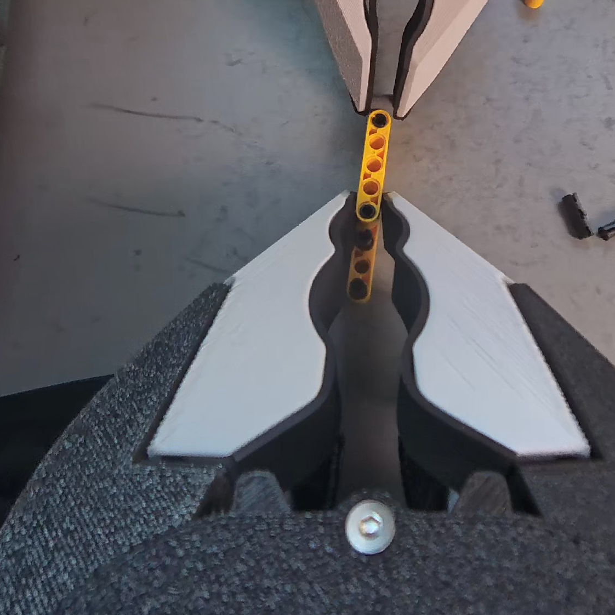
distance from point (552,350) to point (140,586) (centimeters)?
6.8 cm

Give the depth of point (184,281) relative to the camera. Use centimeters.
15.8 cm

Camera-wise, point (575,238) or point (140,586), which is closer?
point (140,586)

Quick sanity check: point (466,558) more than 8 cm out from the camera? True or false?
false

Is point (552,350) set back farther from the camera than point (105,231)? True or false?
false

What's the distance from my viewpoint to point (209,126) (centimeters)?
16.3 cm

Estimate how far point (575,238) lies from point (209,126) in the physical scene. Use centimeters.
13.8 cm

